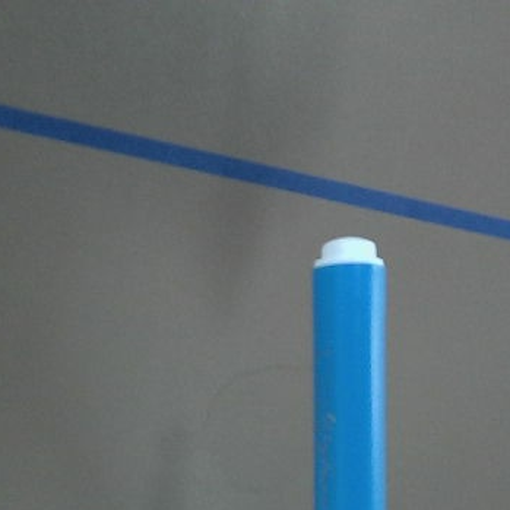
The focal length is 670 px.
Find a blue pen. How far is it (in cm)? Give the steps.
Pixel: (349, 278)
Opposite edges: (314, 469), (385, 469)
Span in pixels = 385 − 314 = 71 px
Actual span ≈ 1.4 cm
Depth = focal length × actual span / span in pixels = 670 × 1.4 / 71 = 13.2 cm
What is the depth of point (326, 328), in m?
0.136
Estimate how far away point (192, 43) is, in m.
0.312
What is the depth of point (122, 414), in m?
0.342
